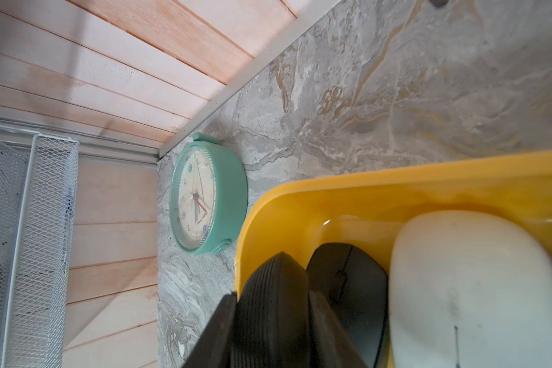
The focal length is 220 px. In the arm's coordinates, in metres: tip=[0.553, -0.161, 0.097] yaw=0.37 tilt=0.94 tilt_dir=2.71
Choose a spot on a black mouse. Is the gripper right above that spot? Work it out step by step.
Black mouse: pixel (346, 274)
Going straight down, the gripper lands at: (332, 275)
Error right in the picture ~ 0.008 m
Error up in the picture ~ 0.000 m
Picture right, in the arm's axes = (cos(yaw), sin(yaw)) = (cos(0.37), sin(0.37)) = (0.932, 0.362)
Picture up, in the arm's axes = (-sin(yaw), cos(yaw)) = (-0.362, 0.932)
Move = error right * picture right + error up * picture up = 0.008 * (0.932, 0.362) + 0.000 * (-0.362, 0.932) = (0.007, 0.003) m
Target = tip + move = (0.553, -0.161) + (0.007, 0.003) = (0.560, -0.158) m
Distance to move = sqrt(0.007**2 + 0.003**2) = 0.008 m
Lined up (within 0.02 m)? 0.008 < 0.02, so yes
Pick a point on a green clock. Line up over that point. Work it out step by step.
Green clock: pixel (204, 156)
Going straight down, the gripper lands at: (332, 275)
Error right in the picture ~ -0.138 m
Error up in the picture ~ 0.089 m
Picture right, in the arm's axes = (cos(yaw), sin(yaw)) = (cos(0.37), sin(0.37)) = (0.932, 0.362)
Picture up, in the arm's axes = (-sin(yaw), cos(yaw)) = (-0.362, 0.932)
Move = error right * picture right + error up * picture up = -0.138 * (0.932, 0.362) + 0.089 * (-0.362, 0.932) = (-0.161, 0.033) m
Target = tip + move = (0.553, -0.161) + (-0.161, 0.033) = (0.392, -0.128) m
Distance to move = sqrt((-0.161)**2 + 0.033**2) = 0.164 m
Lined up already (within 0.02 m)? 0.164 >= 0.02, so no
